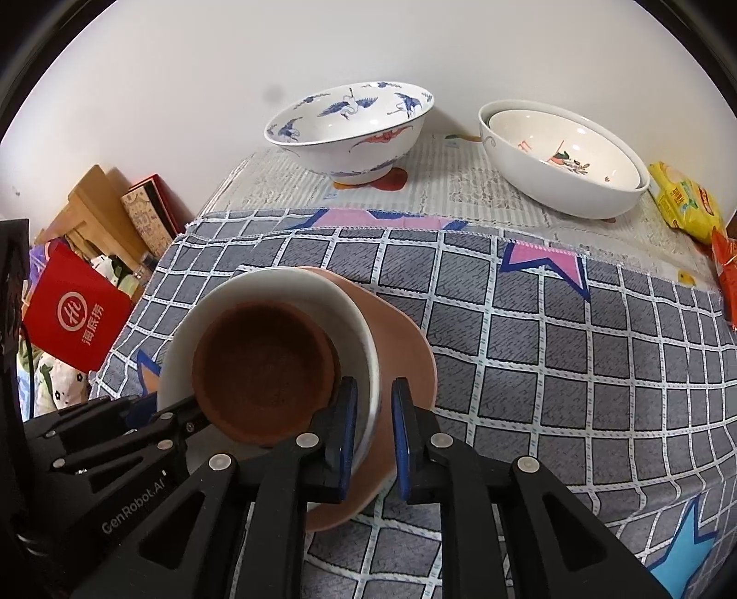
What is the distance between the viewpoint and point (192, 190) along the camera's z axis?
0.488 meters

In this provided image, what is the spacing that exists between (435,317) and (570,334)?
10.3cm

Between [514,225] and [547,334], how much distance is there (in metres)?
0.109

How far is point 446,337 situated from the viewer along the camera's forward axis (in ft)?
0.603

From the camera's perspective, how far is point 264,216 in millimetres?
277

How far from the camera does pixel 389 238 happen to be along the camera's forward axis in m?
0.212

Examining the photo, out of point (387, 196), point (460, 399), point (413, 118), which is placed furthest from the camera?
point (387, 196)

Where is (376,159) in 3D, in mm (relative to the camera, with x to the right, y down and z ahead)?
(1, -142, 234)

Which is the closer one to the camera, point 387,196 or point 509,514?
point 509,514

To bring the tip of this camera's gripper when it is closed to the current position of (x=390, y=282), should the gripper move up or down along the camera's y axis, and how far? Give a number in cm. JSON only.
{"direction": "up", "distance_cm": 5.9}

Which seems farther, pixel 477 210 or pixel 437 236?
pixel 477 210

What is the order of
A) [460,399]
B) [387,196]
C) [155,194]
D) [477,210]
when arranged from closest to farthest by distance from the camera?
[460,399], [477,210], [387,196], [155,194]

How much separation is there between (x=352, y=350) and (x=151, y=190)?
25.70 inches

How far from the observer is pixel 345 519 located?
0.109 m

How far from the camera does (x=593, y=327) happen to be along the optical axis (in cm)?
16.7

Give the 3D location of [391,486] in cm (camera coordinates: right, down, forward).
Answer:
(1.0, 9.5, 13.6)

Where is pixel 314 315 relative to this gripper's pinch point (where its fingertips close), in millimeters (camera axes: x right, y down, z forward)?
(-31, -36, 13)

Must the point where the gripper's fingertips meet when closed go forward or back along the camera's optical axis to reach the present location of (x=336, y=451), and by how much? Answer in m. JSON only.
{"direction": "back", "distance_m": 0.055}

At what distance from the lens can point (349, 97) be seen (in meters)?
0.288

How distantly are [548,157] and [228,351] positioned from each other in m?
0.376

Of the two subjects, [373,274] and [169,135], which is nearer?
[373,274]

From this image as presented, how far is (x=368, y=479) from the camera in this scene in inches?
4.56

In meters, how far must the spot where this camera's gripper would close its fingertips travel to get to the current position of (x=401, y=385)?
0.026

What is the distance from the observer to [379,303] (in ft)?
0.518

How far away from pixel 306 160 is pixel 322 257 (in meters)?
0.100

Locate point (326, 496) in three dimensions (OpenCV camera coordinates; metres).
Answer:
(-0.013, 0.050, 0.065)

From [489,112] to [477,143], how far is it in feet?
0.216
